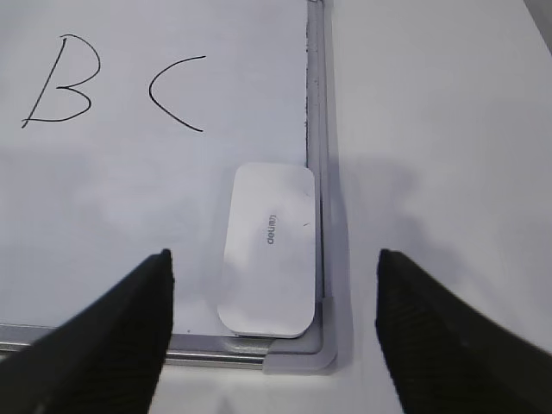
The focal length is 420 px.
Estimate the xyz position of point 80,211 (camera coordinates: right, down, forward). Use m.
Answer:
(-0.154, 0.016, 0.333)

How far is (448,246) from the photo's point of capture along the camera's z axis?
340mm

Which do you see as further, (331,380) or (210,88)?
(210,88)

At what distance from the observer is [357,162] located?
38.0 centimetres

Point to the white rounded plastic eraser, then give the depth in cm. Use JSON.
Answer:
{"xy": [267, 251], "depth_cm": 28.6}

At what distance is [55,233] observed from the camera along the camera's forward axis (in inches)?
12.66

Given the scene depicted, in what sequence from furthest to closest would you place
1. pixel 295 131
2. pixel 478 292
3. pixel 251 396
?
pixel 295 131, pixel 478 292, pixel 251 396

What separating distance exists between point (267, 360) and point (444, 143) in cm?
25.7

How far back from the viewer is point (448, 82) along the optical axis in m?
0.446

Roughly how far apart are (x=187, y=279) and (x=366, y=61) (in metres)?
0.299

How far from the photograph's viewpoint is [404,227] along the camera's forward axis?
1.136 ft

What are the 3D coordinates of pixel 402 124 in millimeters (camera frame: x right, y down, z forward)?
(120, -64, 408)

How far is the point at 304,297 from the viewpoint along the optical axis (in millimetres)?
272

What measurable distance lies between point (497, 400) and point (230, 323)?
0.703ft

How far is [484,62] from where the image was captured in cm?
46.6

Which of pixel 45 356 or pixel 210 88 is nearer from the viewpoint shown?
pixel 45 356

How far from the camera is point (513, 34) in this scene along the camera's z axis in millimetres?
497

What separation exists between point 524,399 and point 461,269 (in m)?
0.291
